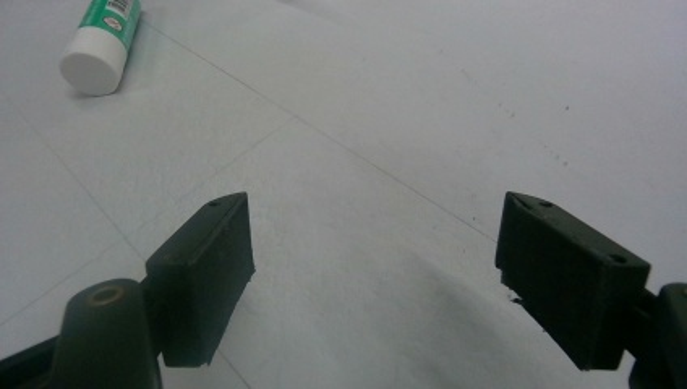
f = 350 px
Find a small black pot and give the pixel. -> not found
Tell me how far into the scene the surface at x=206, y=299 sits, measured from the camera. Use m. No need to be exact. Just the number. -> 0.07
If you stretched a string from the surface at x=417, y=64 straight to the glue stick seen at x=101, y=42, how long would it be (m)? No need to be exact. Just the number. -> 0.17
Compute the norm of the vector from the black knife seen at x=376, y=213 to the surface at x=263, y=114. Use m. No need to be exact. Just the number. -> no black knife in this image
